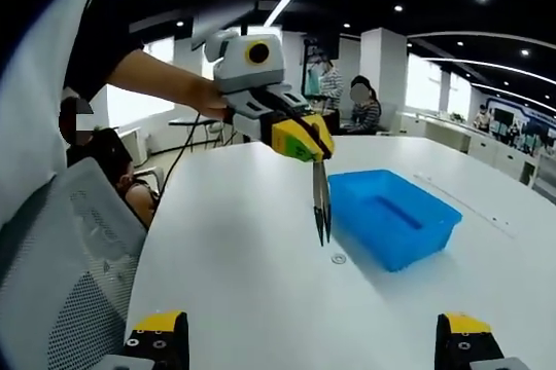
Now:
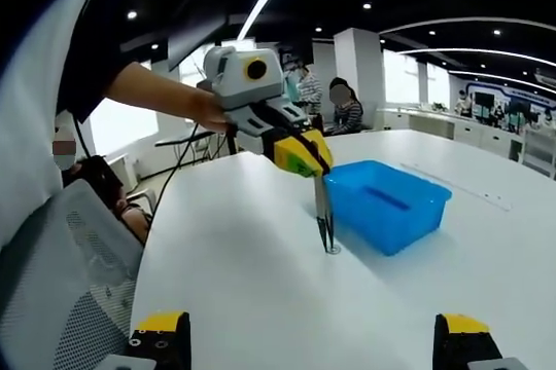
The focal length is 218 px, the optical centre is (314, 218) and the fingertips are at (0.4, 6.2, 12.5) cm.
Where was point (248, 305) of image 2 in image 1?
[246, 306]
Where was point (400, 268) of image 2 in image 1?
[401, 286]
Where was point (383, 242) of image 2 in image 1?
[387, 257]
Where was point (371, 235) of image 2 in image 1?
[375, 248]
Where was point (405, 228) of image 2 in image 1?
[411, 246]
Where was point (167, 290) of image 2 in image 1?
[168, 282]
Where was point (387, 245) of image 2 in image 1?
[391, 260]
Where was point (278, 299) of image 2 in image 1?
[275, 303]
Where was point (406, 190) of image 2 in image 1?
[417, 206]
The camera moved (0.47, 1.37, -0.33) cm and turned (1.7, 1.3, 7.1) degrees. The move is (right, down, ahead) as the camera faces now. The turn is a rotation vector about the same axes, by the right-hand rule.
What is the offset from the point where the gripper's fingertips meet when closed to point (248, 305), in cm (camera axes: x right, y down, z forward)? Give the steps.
Match in image 1: (246, 306)
Lens distortion: too large to triangulate
Estimated depth ≈ 17.9 cm
Right of the camera ≈ -5.9 cm
Down from the camera ≈ 7.8 cm
From the fingertips = (right, down, depth) - fingertips = (-5.9, 7.8, 17.9) - (0.4, 6.2, 12.5) = (-6.3, 1.6, 5.4) cm
Is that point where the fingertips would close? no
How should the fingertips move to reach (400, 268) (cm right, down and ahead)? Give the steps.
Match in image 1: (401, 286)
Lens distortion: too large to triangulate
Estimated depth ≈ 20.7 cm
Right of the camera ≈ 8.8 cm
Down from the camera ≈ 5.1 cm
From the fingertips = (right, down, depth) - fingertips = (8.8, 5.1, 20.7) - (0.4, 6.2, 12.5) = (8.4, -1.1, 8.2) cm
Is that point where the fingertips would close? no
